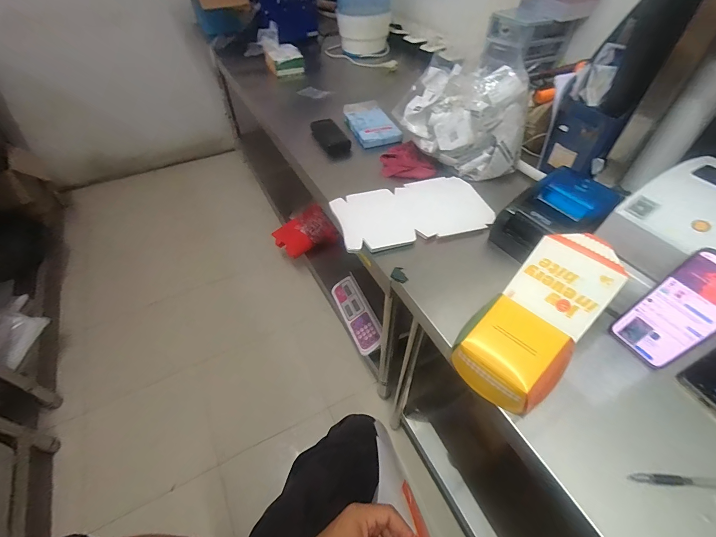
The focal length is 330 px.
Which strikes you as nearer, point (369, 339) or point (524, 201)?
point (524, 201)

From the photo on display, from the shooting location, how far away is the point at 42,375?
1120mm

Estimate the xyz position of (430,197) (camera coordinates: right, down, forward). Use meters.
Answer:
(0.171, -0.168, 0.786)

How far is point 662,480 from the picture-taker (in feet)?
1.207

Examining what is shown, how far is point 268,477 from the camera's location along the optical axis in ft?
3.770

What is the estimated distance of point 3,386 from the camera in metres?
1.033

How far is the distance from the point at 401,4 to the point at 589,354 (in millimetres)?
1583

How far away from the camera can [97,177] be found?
1.847 meters

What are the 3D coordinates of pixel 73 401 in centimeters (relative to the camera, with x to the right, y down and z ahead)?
(-102.8, 47.8, 119.4)

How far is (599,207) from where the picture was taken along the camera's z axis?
532 millimetres

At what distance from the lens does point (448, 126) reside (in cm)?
72.8

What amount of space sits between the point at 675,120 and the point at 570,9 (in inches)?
17.14

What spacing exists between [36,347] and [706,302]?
1691 millimetres

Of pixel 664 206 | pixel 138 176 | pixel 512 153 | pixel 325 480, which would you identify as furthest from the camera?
pixel 138 176

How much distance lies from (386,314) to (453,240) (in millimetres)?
262

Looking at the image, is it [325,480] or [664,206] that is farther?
[325,480]

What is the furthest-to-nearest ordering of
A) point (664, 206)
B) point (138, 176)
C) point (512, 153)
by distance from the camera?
point (138, 176) → point (512, 153) → point (664, 206)

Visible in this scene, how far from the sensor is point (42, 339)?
3.811ft

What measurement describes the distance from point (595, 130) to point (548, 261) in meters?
0.379

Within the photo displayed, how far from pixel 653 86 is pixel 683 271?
0.357 metres

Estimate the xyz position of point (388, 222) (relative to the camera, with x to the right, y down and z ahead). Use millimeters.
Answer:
(74, -110, 795)

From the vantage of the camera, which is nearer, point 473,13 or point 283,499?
point 283,499

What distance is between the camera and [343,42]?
1.396 m
